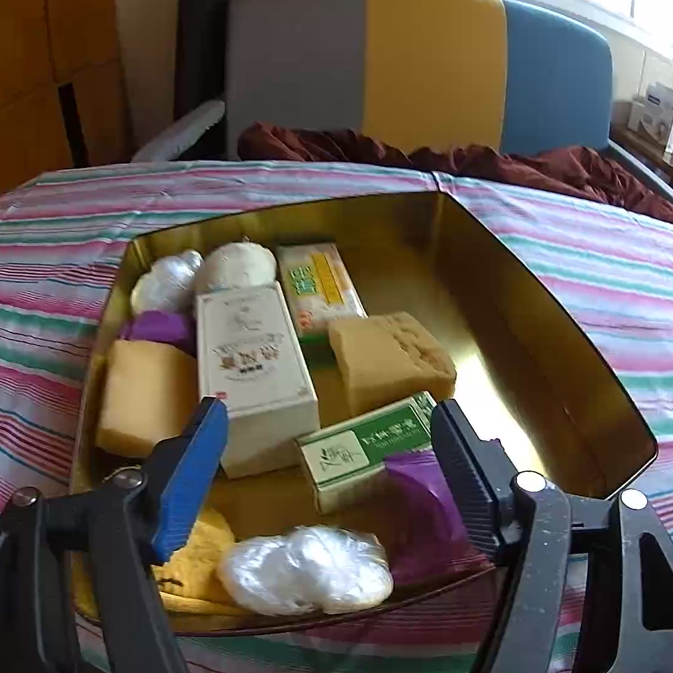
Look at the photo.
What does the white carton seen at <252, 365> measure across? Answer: ~50 mm.
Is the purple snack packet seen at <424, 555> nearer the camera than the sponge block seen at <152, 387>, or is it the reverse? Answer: The purple snack packet.
